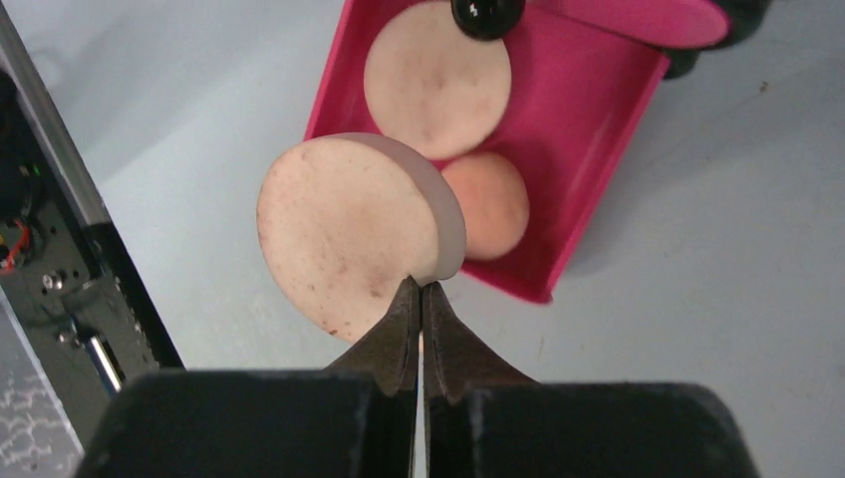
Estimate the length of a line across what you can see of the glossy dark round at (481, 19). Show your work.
True size ≈ 2.6 cm
Edge pixels: (455, 19), (518, 19)
Size in the image = 518 − 455 = 63 px
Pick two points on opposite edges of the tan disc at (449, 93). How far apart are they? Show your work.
True size ≈ 8.6 cm
Edge pixels: (376, 39), (495, 126)
Size in the image = √((495 − 376)² + (126 − 39)²) = 147 px
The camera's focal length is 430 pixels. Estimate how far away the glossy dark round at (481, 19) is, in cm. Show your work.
Distance from the camera = focal length × true size / size in the image = 430 × 2.6 / 63 = 17.7 cm
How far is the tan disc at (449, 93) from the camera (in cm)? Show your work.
Distance from the camera = focal length × true size / size in the image = 430 × 8.6 / 147 = 25.2 cm
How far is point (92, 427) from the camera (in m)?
0.38
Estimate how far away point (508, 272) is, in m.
0.27
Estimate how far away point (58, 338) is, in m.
0.37
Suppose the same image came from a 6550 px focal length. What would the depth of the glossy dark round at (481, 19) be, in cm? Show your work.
Distance from the camera = focal length × true size / size in the image = 6550 × 2.6 / 63 = 270.3 cm
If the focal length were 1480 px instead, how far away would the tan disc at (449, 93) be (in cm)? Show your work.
Distance from the camera = focal length × true size / size in the image = 1480 × 8.6 / 147 = 86.6 cm
